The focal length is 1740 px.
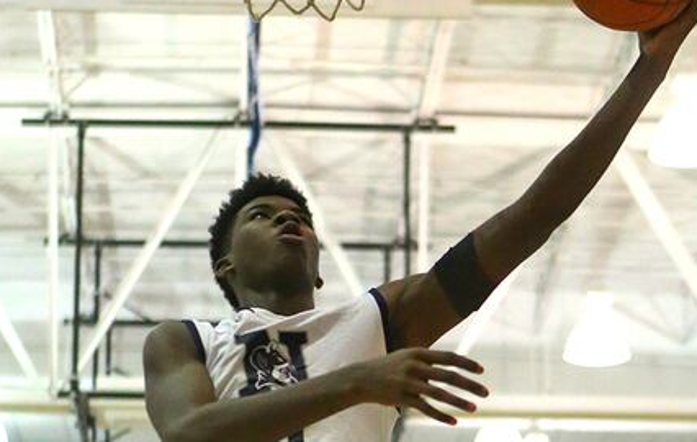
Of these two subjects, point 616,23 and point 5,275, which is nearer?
point 616,23

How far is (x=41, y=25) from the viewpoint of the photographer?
37.1 feet

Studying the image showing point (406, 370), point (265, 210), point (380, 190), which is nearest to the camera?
point (406, 370)

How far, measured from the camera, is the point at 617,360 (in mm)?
10780

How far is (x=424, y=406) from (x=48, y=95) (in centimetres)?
970

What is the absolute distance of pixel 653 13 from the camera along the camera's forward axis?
10.3ft

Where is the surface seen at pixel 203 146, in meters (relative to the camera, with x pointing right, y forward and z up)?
(-1.06, 12.78, 0.55)

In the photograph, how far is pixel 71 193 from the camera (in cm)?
1275

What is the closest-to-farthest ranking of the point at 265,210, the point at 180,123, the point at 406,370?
the point at 406,370
the point at 265,210
the point at 180,123

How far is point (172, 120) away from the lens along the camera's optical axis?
11.4 m

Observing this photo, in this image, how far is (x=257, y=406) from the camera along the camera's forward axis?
2.57 m

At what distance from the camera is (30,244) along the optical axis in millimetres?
14557

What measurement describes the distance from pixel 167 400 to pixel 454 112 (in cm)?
972

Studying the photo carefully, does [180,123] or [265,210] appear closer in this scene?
[265,210]

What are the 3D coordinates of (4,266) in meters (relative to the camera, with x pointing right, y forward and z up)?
(-2.94, 14.95, -0.38)

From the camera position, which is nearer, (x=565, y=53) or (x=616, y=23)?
(x=616, y=23)

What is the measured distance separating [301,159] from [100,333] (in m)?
2.55

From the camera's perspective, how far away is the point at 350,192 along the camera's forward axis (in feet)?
44.4

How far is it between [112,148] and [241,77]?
1583 mm

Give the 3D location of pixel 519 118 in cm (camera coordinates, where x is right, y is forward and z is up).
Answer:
(120, 1224, 72)

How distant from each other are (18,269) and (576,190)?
12.5m

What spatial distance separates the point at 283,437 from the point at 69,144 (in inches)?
386

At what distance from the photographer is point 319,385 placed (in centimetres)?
251
